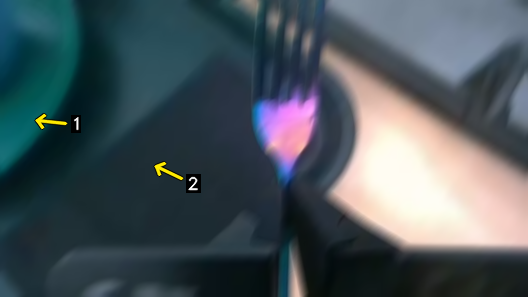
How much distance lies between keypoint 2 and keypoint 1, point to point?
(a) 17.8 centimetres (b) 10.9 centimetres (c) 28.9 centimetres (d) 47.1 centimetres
b
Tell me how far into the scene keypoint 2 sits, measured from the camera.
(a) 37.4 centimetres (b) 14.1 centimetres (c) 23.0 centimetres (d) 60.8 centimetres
c
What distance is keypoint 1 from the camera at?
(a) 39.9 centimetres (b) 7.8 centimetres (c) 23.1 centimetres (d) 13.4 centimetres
c
